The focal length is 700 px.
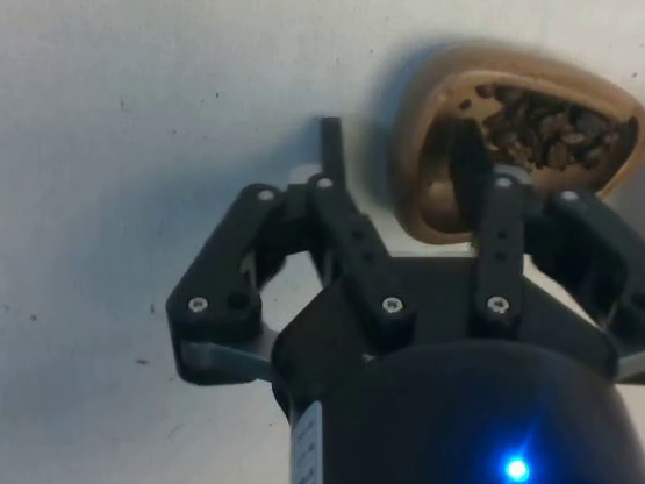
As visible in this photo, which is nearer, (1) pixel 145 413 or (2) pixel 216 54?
(2) pixel 216 54

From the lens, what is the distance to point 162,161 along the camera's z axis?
0.264m

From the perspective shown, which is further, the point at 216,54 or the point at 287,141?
the point at 287,141

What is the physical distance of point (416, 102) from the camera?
0.244 m

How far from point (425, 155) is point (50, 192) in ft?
0.461

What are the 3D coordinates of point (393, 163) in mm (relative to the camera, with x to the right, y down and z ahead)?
(26, -29, 258)

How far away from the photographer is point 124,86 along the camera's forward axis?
24.4 cm

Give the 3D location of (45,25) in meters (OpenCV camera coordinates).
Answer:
(-0.089, -0.070, 0.229)

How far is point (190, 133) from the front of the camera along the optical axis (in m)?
0.258

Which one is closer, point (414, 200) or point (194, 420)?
point (414, 200)

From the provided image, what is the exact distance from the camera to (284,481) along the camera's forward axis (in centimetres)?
39.6

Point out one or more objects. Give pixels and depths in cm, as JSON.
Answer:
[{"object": "dark coffee beans", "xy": [543, 133], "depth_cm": 26.1}]

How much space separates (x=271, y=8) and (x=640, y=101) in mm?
144

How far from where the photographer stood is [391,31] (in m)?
0.245

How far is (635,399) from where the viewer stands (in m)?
0.386

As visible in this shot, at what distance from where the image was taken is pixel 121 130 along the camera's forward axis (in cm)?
25.4

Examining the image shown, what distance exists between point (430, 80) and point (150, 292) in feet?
0.480

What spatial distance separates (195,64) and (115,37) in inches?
1.07
